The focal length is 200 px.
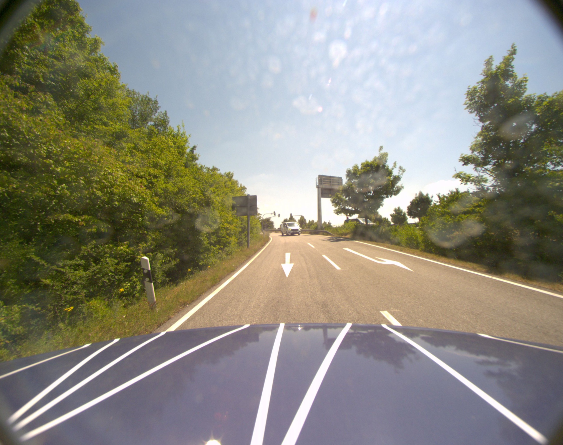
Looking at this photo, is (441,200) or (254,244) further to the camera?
(254,244)

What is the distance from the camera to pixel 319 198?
29249 millimetres

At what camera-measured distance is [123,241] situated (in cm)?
545

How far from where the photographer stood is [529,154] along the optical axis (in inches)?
301

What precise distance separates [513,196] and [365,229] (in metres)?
12.7

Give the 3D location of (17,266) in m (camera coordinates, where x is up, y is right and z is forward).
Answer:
(-0.68, -4.29, 3.20)

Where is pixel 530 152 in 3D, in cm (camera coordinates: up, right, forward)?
(274, 940, 751)

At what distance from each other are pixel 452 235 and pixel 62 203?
12.9m

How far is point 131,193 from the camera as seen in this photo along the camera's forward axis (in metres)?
4.74

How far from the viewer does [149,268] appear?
5404 mm

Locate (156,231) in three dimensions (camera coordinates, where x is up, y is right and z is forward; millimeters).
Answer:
(-197, -3853, 6063)

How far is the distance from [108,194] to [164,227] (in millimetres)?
1925

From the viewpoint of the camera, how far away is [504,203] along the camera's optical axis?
632cm

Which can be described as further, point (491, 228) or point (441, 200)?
point (441, 200)

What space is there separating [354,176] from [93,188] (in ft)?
57.9

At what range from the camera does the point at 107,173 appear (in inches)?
148

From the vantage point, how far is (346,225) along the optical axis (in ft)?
79.9

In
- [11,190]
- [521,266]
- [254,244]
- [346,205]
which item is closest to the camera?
[11,190]

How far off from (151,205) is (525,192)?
10.7 meters

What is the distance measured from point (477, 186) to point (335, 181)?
22.2 metres

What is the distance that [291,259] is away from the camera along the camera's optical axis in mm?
9294

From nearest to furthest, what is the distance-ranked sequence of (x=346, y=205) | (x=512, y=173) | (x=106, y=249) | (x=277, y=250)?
1. (x=106, y=249)
2. (x=512, y=173)
3. (x=277, y=250)
4. (x=346, y=205)

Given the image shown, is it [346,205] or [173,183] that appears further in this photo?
[346,205]
